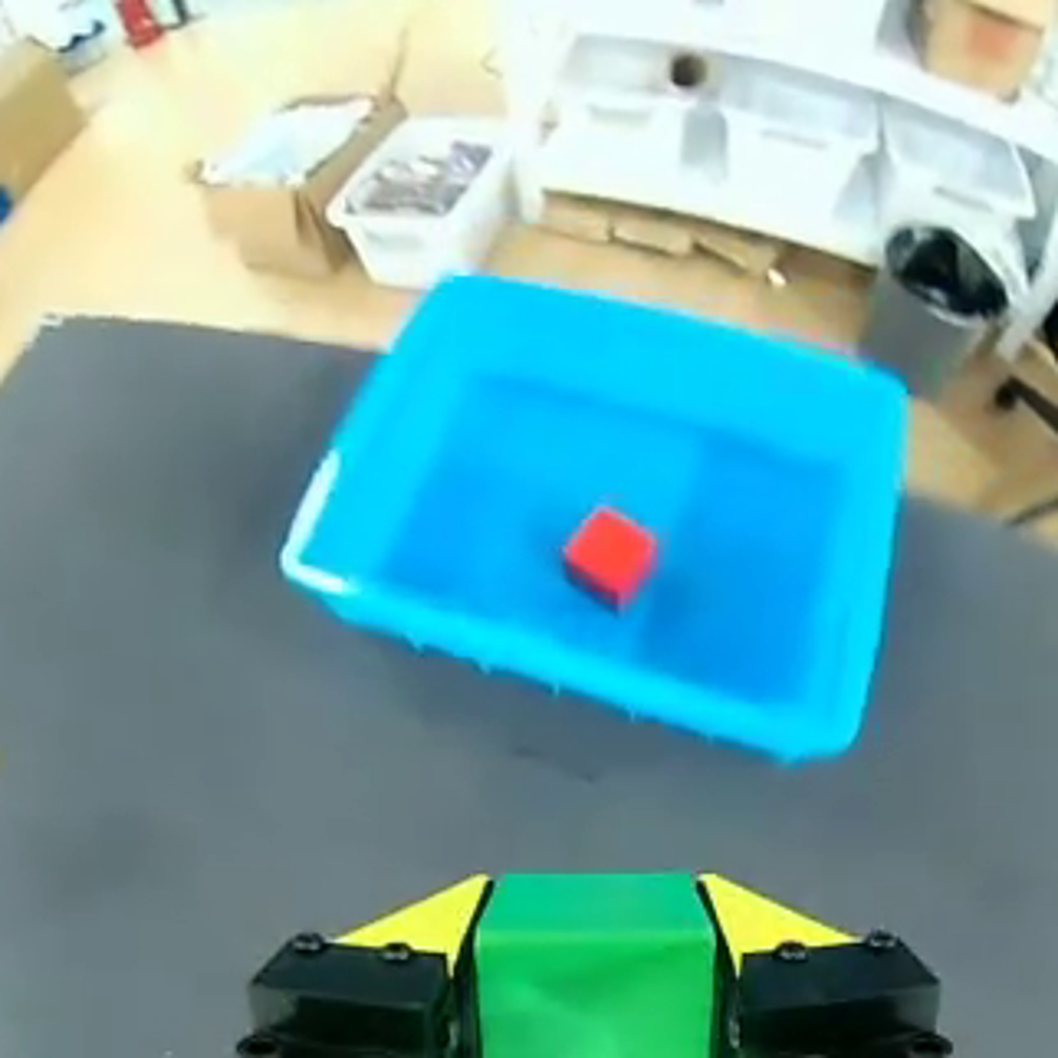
Operator: Which way along the image's horizontal axis does the blue box at 353,543 need to go to meet the red cube at 606,556? Reply with left or right.
Robot: right
Operator: In the photo, is the blue box at 353,543 further right or further left than the green cube at 589,1003?
Robot: left
Operator: Considering only width, is the red cube at 606,556 narrow enough to pass between fingers opened to 0.07m? (yes/no)
Robot: yes
Operator: Thinking about the blue box at 353,543, would the green cube at 589,1003 need to go farther away from the camera or closer to the camera to end up in the same spot?
Robot: farther
Operator: Where is the blue box at 353,543 vertically in the frame compared to the green cube at 589,1003, up or down?
Robot: up
